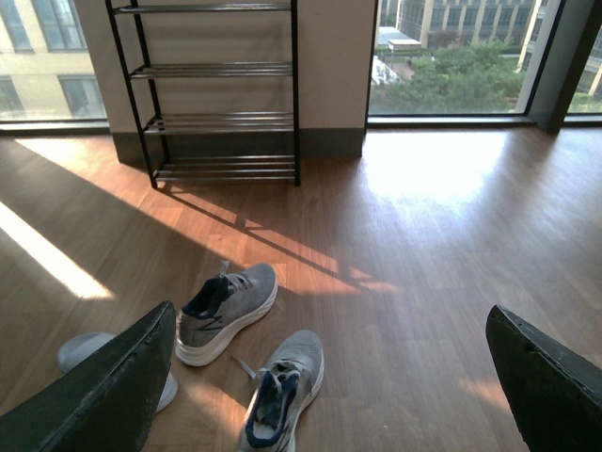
Query: What's the z-distance of the spot at x=191, y=379 from the camera? Reply in plain English.
Result: The distance from the camera to the spot at x=191, y=379 comes out to 665 mm.
Query: Given the sneakers at pixel x=226, y=310 and the spot at x=127, y=268, return the one farther from the camera. Reply in plain English.
Result: Of the sneakers at pixel x=226, y=310 and the spot at x=127, y=268, the more remote from the camera is the spot at x=127, y=268.
Query: Could you estimate how far the spot at x=488, y=33 is from the camera? Reply in plain English.
Result: In camera coordinates, the spot at x=488, y=33 has a depth of 1634 mm.
Query: Depth estimate for the spot at x=217, y=296, please. Reply in plain English.
Result: The image puts the spot at x=217, y=296 at a depth of 670 mm.
Query: Who's farther from the camera here, the spot at x=409, y=110 or the spot at x=419, y=231? Reply in plain English.
Result: Of the spot at x=409, y=110 and the spot at x=419, y=231, the one farther from the camera is the spot at x=409, y=110.
Query: Find the distance between the spot at x=403, y=218 and the camera. Reply in plain English.
Result: Seen from the camera, the spot at x=403, y=218 lies at a depth of 1087 mm.
Query: Judging from the image, how far is the spot at x=127, y=268 from the spot at x=409, y=110? Reply in plain English.
Result: Going straight from the spot at x=127, y=268 to the spot at x=409, y=110 covers 1480 mm.
